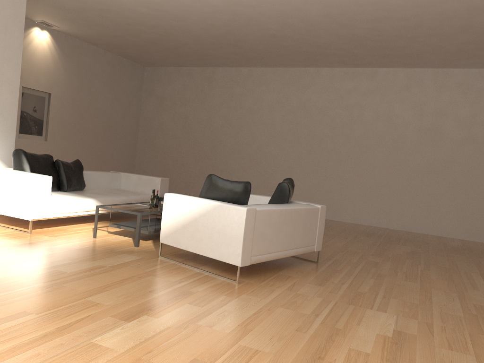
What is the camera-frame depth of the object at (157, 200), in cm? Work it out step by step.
Edge pixels: (157, 190), (156, 207)
Actual size across the line of sight ≈ 24.5 cm
Size in the image = √((157 - 156)² + (207 - 190)²) = 17 px
Focal length ≈ 420 px
Distance = focal length × actual size / size in the image = 420 × 24.5 / 17 = 605.3 cm
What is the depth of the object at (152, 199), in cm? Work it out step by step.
Edge pixels: (153, 189), (151, 208)
Actual size across the line of sight ≈ 26.0 cm
Size in the image = √((153 - 151)² + (208 - 189)²) = 19 px
Distance = focal length × actual size / size in the image = 420 × 26.0 / 19 = 574.7 cm
